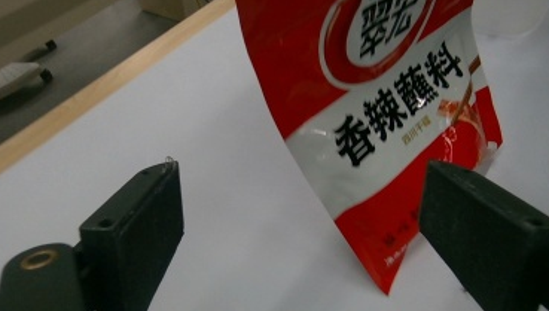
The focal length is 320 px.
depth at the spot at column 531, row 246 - 2.5 inches
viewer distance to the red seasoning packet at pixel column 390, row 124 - 7.7 inches
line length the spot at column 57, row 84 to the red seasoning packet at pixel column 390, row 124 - 71.6 inches
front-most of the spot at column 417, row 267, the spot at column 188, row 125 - the spot at column 417, row 267
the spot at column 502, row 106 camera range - 11.3 inches
